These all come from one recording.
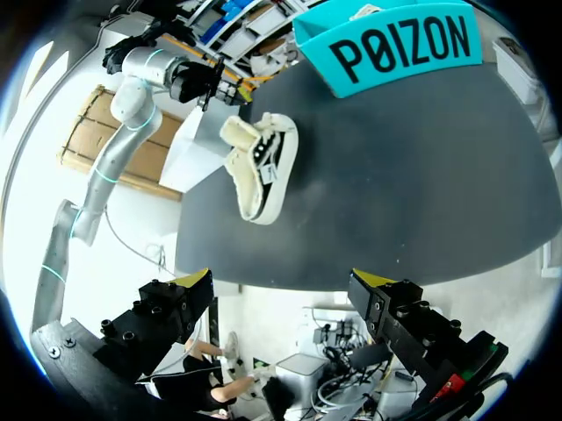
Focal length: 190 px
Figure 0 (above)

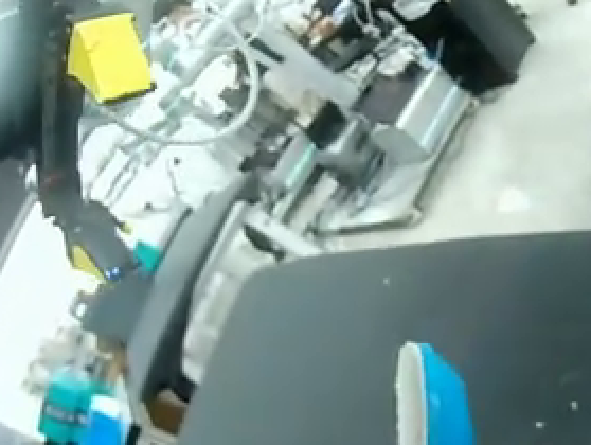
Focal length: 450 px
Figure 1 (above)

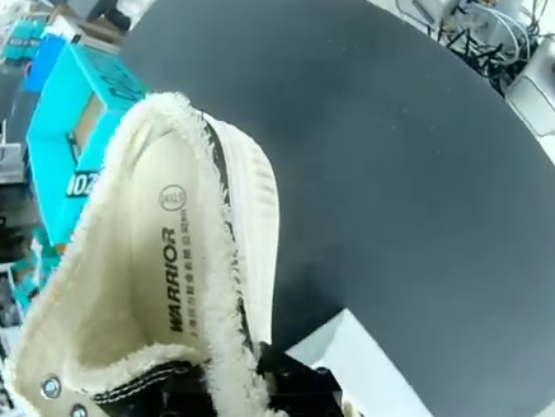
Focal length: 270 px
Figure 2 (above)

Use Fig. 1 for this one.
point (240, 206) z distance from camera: 1.29 m
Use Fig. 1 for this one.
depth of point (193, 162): 4.26 m
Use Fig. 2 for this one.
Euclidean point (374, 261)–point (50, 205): 0.60 m
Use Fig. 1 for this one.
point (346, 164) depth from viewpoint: 2.28 m
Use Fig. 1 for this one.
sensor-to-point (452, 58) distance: 1.95 m
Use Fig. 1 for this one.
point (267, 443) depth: 0.35 m
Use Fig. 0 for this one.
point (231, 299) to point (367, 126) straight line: 1.67 m
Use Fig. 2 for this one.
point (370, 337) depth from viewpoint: 0.30 m
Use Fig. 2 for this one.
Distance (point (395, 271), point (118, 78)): 0.56 m
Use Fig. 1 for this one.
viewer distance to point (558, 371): 0.17 m
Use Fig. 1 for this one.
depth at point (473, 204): 1.56 m
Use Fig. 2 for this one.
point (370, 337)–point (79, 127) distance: 0.83 m
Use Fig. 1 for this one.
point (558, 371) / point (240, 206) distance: 1.16 m
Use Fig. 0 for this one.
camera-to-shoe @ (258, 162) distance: 0.32 m
